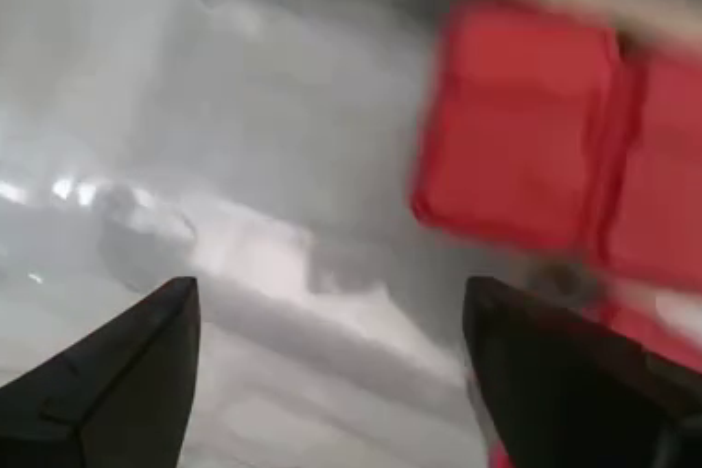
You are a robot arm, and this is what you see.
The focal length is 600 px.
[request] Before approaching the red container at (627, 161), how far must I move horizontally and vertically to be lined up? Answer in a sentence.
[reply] Go 3.2 inches right and 0.4 inches up.
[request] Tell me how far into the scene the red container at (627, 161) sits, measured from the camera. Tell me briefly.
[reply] 6.3 inches, roughly.
